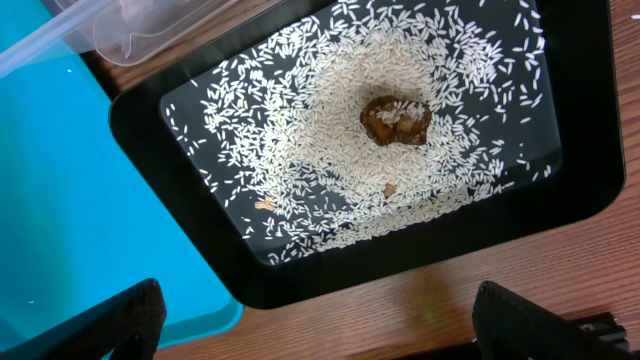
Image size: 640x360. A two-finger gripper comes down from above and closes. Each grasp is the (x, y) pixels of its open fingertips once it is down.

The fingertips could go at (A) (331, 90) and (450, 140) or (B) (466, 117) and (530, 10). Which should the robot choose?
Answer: A

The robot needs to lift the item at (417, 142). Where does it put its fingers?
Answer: [[388, 149], [398, 78]]

